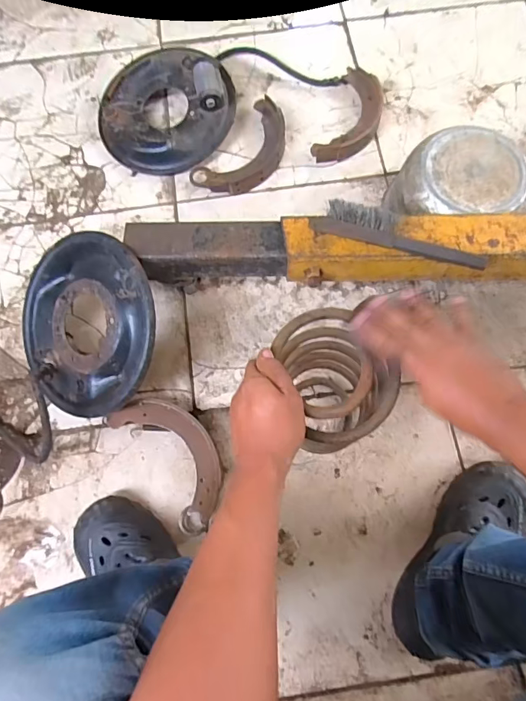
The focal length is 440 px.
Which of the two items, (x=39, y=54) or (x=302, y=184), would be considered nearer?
(x=302, y=184)

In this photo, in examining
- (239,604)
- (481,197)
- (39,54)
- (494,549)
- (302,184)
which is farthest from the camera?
(39,54)

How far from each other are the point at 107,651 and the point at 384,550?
478 mm

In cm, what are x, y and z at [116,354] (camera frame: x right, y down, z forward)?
(-21.3, 0.6, 64.7)

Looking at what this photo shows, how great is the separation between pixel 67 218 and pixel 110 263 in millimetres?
274

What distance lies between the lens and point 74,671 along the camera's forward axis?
9.90 inches

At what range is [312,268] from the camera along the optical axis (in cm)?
63.1

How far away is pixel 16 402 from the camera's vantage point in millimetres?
741

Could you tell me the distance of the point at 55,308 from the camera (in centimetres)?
68.6

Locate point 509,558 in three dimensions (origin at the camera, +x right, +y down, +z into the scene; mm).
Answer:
(253, 214, 456)

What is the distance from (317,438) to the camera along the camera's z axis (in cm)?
46.3

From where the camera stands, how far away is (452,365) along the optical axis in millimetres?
383

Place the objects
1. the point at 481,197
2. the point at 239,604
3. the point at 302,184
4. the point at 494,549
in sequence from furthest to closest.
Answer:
the point at 302,184 > the point at 481,197 > the point at 494,549 > the point at 239,604

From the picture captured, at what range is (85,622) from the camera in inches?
12.10

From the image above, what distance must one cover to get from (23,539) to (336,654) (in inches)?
19.18

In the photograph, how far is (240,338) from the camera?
753 millimetres

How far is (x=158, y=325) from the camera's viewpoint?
30.21 inches

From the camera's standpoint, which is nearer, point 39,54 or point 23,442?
point 23,442

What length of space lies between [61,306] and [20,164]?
1.244 ft

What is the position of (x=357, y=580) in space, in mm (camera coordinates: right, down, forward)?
(137, 334, 643)

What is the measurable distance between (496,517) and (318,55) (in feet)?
3.008

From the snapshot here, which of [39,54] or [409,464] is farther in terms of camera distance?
[39,54]

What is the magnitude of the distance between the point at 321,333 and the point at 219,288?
32.6 cm
